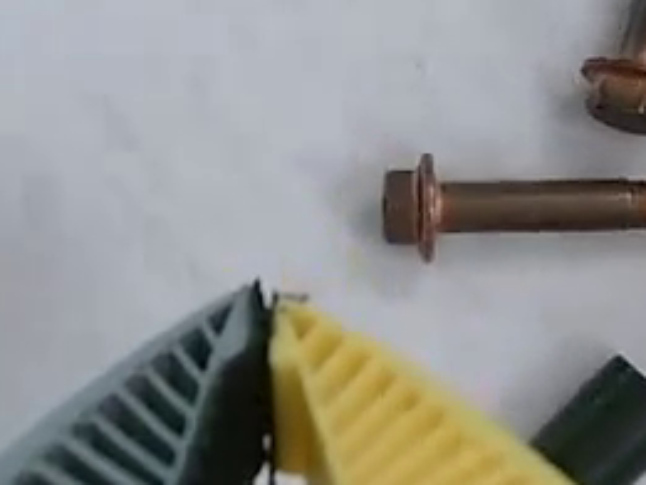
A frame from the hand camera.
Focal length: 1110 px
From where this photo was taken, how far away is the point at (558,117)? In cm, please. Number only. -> 21.5
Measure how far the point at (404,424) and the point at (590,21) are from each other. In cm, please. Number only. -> 12.9
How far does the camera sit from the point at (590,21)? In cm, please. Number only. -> 21.4
